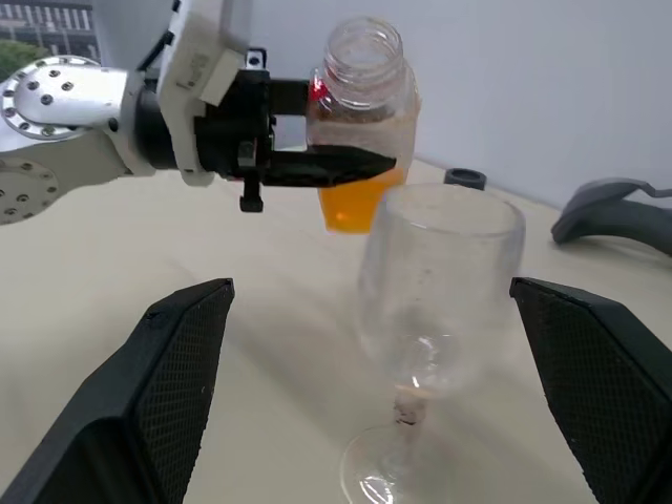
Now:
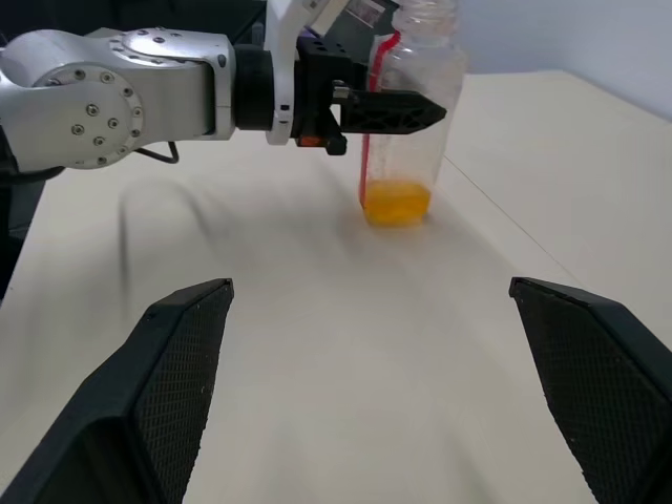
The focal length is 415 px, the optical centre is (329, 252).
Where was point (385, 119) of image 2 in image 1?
moved
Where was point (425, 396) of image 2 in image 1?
[238, 371]
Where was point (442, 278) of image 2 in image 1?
[252, 295]
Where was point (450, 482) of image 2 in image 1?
[255, 416]
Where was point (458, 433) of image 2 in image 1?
[261, 387]
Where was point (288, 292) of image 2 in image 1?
[128, 331]
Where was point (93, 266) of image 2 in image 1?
out of view
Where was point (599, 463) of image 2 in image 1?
on the gripper
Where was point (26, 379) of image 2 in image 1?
out of view
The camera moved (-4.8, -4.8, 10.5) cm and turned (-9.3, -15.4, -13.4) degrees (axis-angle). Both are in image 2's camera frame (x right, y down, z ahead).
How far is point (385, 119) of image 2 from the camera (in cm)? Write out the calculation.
In image 1: it moved, so can't triangulate
Depth ≈ 26.0 cm
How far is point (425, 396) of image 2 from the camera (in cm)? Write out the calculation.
In image 1: (238, 371)
Lens distortion: small
Corrected for the turn = (238, 371) rotated by (9.3, 15.4, 13.4) degrees = (335, 289)
Parallax in y = 289 - 396 = -107 px
Pixels from centre = 289 - 252 = 37 px
Depth = (focal length * move down - pixels from centre * move ahead) / parallax = (415 * (-4.8) - 37 * 10.5) / (-107) = (-1992 - 388.5) / (-107) = -2380.5 / (-107) = 22.2 cm
